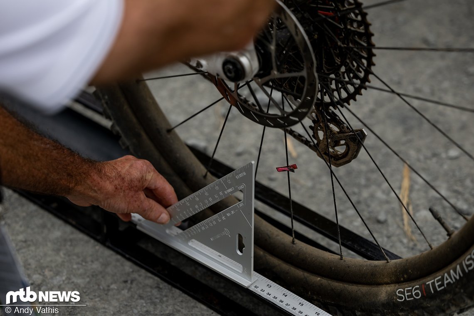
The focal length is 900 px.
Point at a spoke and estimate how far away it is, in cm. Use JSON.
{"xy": [331, 171], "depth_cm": 128.7}
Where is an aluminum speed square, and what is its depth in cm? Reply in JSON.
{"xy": [216, 230], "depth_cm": 134.1}
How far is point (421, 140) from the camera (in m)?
1.782
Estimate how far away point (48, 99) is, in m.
0.931
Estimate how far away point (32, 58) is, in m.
0.911
